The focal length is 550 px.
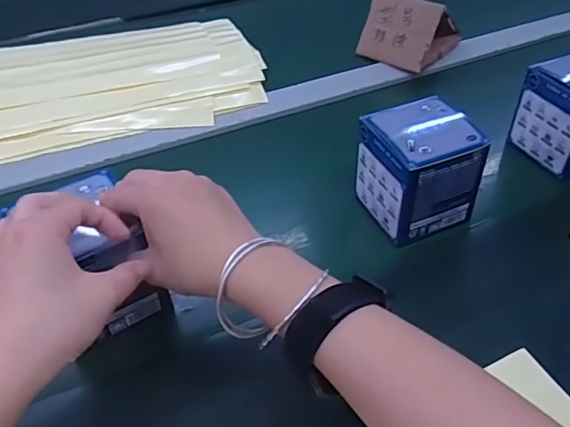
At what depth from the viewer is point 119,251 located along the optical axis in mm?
353

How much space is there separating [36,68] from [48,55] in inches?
1.32

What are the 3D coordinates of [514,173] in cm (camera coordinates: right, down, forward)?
(25.3, -4.4, 59.2)

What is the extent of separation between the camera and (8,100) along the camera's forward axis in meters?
0.646

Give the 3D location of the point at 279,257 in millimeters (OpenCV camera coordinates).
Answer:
(-3, 25, 317)

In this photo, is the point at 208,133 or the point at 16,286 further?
the point at 208,133

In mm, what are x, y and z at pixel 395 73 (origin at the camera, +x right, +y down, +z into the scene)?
(140, -178, 687)

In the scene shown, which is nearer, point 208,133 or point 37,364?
point 37,364

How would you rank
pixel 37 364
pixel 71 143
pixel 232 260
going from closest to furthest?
pixel 37 364, pixel 232 260, pixel 71 143

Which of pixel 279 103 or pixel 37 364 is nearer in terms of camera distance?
pixel 37 364

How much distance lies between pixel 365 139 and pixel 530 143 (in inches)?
8.04

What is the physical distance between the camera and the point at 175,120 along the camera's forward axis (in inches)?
24.25

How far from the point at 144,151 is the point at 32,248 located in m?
0.331

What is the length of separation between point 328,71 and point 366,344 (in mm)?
500

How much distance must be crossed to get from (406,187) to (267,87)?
287mm

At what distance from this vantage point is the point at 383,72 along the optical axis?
2.264 ft

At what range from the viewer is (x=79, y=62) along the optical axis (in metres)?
0.704

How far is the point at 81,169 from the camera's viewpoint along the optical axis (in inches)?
22.39

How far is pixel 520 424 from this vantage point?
9.31 inches

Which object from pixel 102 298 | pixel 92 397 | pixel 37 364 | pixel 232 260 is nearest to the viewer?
pixel 37 364

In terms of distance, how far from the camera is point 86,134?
603mm

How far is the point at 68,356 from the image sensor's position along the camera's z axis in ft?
0.855

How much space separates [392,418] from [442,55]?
0.566 meters
